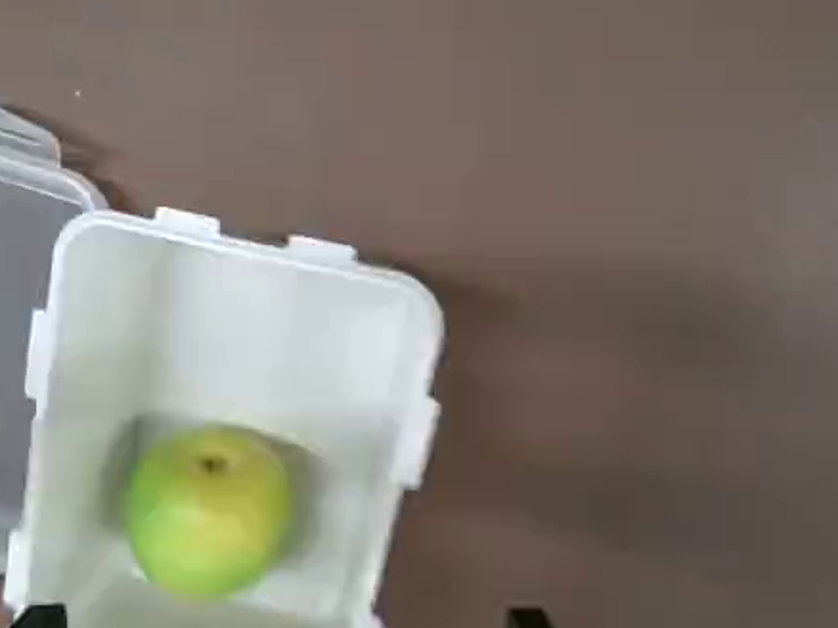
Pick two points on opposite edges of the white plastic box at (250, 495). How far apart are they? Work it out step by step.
Actual size ≈ 15.0 cm
Opposite edges: (31, 448), (390, 525)
Size in the image = √((390 − 31)² + (525 − 448)²) = 367 px
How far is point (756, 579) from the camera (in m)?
0.385
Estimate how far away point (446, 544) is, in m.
0.399
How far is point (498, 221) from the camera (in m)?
0.361
